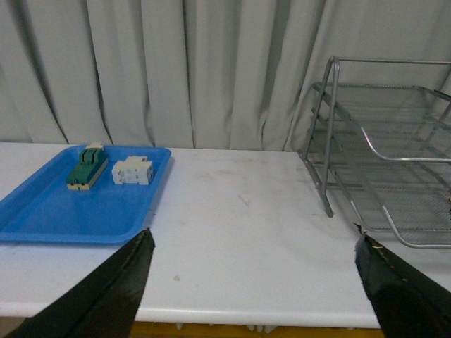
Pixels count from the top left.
Please work out how wide the white blocky component at (x=135, y=169) is.
Around 0.083 m
